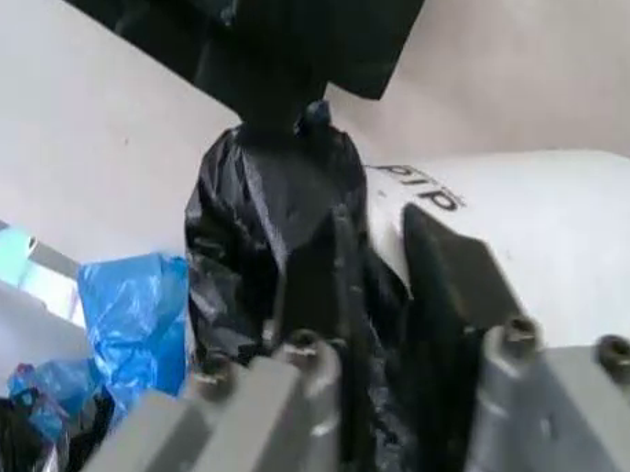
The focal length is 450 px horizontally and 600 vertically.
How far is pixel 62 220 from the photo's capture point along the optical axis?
65.2cm

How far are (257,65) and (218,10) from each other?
58 millimetres

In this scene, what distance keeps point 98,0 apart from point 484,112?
35.4 cm

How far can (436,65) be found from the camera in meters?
0.420

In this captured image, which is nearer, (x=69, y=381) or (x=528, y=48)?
(x=528, y=48)

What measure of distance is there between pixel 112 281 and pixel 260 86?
445 millimetres

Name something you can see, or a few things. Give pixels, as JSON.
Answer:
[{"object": "white bin wall", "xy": [572, 244]}, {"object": "bag", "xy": [257, 233]}]

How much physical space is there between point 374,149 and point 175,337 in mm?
376

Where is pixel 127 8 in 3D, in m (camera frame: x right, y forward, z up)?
(-0.132, 0.312, 0.120)

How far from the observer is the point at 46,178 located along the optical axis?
0.585 m

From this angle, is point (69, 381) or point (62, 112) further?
point (69, 381)

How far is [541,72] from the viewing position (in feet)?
1.354

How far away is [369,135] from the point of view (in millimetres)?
488

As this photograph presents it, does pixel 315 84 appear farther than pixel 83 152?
No

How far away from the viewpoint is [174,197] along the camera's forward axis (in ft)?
1.943

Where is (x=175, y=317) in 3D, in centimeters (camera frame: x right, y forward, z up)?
(-21.3, 67.6, -9.2)

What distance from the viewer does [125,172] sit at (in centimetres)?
56.6

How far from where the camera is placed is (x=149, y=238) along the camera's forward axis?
0.663m
